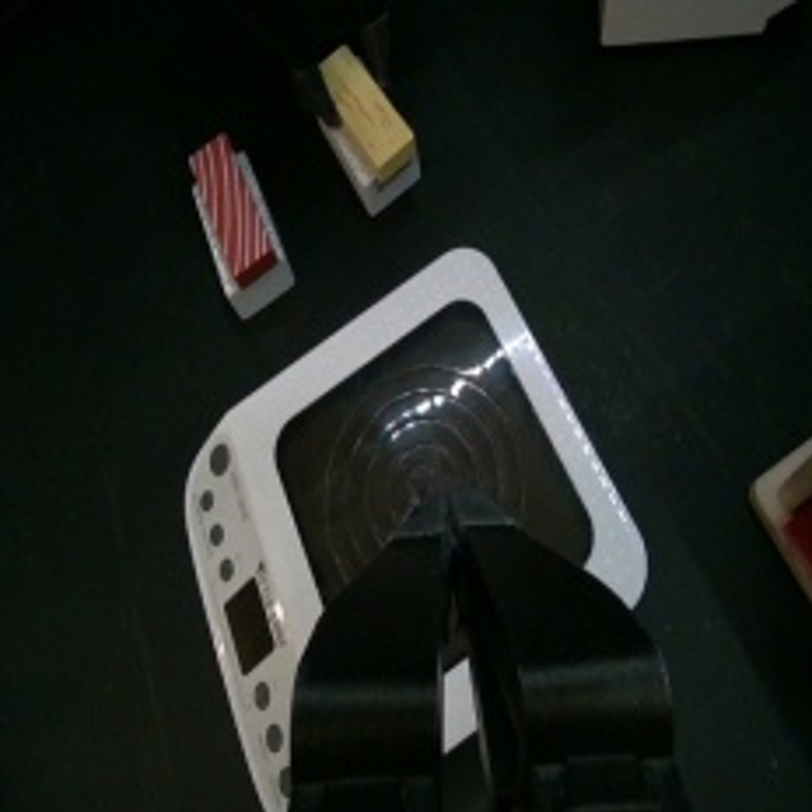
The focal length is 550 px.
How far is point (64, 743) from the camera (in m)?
0.276
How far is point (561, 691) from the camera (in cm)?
7.3
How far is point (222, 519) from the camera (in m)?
0.271
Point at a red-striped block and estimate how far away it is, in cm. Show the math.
Location: (243, 239)
Endpoints: (205, 149), (258, 275)
Apparent span = sqrt((258 - 205)^2 + (275 - 149)^2) = 137 px
Real span: about 8.2 cm
Distance = focal length * real span / apparent span = 550 * 8.2 / 137 = 32.9 cm
